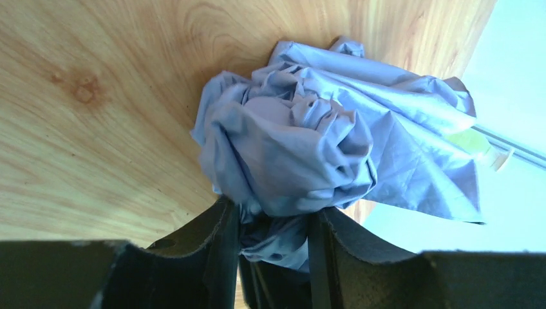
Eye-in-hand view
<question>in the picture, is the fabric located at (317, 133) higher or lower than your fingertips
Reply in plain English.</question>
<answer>The fabric located at (317, 133) is higher in the picture.</answer>
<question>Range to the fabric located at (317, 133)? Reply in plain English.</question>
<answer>Maybe 9.9 cm.</answer>
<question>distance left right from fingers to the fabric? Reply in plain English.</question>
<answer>From here, 1.6 cm right.</answer>
